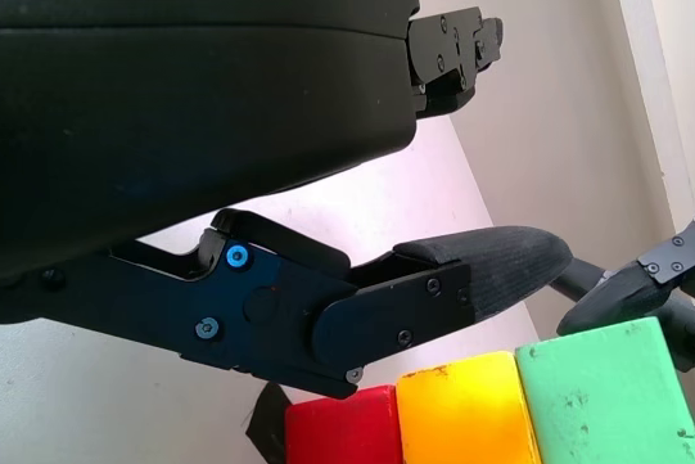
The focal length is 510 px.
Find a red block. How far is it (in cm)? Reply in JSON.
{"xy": [343, 449], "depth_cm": 18.2}
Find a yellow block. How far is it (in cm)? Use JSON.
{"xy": [469, 440], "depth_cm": 16.5}
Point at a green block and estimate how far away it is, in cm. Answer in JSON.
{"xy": [603, 391], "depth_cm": 15.6}
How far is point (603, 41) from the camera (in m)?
0.594
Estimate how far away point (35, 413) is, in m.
0.125
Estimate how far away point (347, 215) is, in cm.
32.6
